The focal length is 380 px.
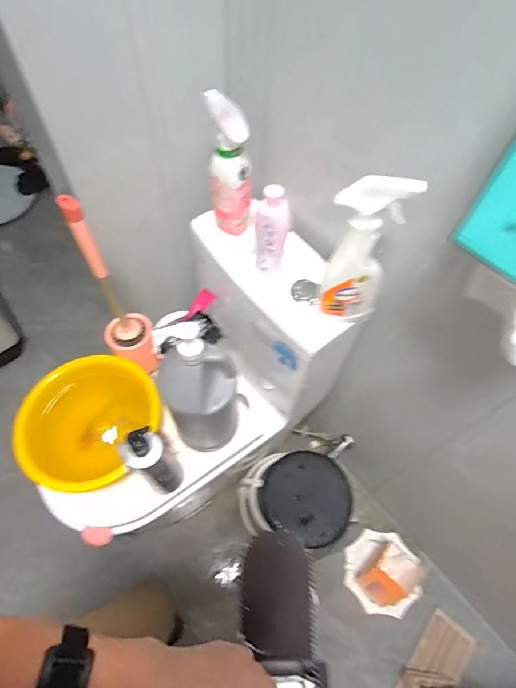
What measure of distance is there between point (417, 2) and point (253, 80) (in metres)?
0.27

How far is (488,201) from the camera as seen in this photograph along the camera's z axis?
0.34 m

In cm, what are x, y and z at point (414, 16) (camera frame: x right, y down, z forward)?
(22.1, -46.3, 54.4)

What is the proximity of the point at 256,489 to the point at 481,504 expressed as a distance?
0.63 m

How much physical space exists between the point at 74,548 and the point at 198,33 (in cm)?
121.8

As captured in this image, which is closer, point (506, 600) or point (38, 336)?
point (506, 600)

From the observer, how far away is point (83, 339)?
152.5cm

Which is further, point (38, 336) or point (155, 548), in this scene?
point (38, 336)

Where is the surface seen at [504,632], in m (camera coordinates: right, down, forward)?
(0.630, 0.736, 0.983)

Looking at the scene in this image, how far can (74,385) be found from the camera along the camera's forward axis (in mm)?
865

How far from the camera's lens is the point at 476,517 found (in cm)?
107.4

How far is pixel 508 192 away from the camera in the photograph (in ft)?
1.08

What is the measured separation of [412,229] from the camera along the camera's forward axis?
637mm

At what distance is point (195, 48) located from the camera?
25.09 inches

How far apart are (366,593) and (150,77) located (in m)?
1.10

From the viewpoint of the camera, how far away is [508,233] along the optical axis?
0.34m

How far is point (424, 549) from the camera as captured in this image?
1.18 m

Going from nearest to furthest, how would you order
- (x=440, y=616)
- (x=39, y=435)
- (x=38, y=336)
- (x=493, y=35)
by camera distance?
(x=493, y=35)
(x=39, y=435)
(x=440, y=616)
(x=38, y=336)

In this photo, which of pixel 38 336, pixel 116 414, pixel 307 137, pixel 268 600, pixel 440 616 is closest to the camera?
pixel 268 600

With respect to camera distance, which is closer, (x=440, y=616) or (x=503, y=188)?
(x=503, y=188)

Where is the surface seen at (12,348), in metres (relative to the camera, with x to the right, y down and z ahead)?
(-0.907, 0.016, 1.424)

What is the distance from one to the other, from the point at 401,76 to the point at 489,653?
1.35m

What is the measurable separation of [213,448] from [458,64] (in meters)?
0.79
